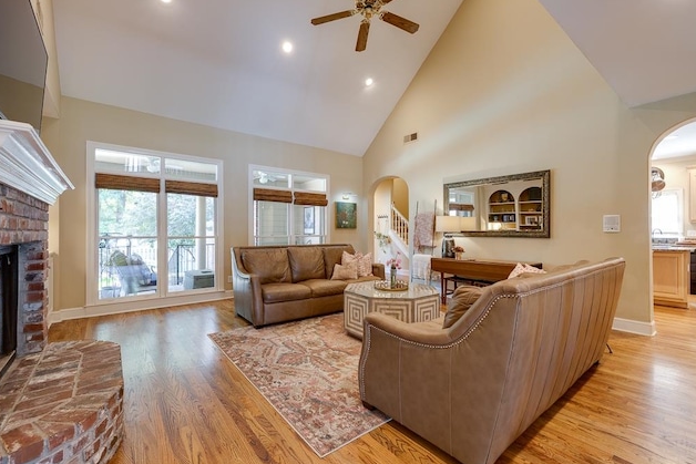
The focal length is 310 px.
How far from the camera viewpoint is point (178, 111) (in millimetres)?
5006

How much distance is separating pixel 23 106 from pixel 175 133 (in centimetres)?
335

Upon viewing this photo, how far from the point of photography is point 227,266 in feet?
18.4

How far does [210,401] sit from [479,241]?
4441 mm

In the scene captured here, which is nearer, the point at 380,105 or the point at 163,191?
the point at 163,191

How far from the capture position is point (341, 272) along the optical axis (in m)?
4.81

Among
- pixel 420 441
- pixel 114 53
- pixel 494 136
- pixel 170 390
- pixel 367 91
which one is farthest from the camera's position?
pixel 367 91

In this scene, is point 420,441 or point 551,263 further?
point 551,263

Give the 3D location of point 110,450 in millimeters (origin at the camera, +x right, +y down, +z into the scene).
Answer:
(-1263, 1162, 1664)

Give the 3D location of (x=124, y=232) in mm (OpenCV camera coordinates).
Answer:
(-3348, 1, 4695)

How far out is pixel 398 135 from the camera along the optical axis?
6.60m

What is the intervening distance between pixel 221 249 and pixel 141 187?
1544mm

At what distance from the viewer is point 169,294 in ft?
16.4

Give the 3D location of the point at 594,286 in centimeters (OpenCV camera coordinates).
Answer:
(162, 36, 202)

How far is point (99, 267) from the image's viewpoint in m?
4.50

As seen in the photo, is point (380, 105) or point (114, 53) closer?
point (114, 53)

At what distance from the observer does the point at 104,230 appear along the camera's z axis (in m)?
4.56

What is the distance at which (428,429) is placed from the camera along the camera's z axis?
65.6 inches

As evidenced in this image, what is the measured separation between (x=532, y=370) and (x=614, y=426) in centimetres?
97

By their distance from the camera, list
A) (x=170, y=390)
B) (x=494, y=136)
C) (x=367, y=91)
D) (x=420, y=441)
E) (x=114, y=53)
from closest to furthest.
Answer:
(x=420, y=441), (x=170, y=390), (x=114, y=53), (x=494, y=136), (x=367, y=91)

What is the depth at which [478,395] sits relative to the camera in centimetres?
142

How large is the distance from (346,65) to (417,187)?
101 inches

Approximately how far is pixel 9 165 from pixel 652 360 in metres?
4.87
